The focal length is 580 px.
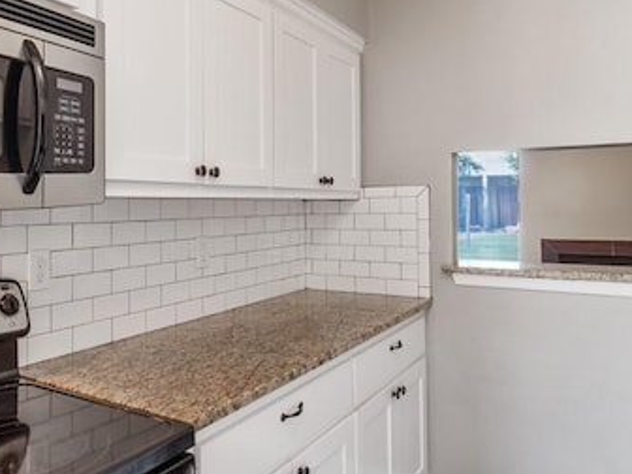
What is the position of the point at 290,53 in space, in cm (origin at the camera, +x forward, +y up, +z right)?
(211, 68, -10)

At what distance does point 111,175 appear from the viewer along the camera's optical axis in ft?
4.33

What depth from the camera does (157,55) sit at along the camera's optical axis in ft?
4.77

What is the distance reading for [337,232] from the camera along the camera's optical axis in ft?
9.14

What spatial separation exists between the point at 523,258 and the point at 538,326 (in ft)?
1.11

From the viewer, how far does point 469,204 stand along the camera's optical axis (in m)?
2.67

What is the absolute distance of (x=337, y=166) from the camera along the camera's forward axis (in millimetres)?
2466

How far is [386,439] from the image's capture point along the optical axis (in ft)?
7.17

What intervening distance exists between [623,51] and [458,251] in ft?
3.18

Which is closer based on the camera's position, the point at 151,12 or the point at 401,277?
the point at 151,12

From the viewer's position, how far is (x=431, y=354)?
2.67 meters

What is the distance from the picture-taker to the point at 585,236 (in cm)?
256

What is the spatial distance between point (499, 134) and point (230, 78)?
1.25 metres

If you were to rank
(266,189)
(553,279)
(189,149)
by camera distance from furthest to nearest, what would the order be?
1. (553,279)
2. (266,189)
3. (189,149)

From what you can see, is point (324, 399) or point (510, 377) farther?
point (510, 377)

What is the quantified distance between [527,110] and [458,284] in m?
0.77

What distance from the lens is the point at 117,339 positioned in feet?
5.64

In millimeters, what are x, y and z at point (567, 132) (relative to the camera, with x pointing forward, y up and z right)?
(2368, 412, 959)

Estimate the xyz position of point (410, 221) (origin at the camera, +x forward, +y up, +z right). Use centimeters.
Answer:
(262, 8, 40)

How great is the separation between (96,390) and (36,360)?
306 millimetres

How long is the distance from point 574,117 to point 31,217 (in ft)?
6.59

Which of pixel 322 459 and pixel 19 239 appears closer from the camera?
pixel 19 239

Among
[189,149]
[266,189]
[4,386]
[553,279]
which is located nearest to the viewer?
[4,386]
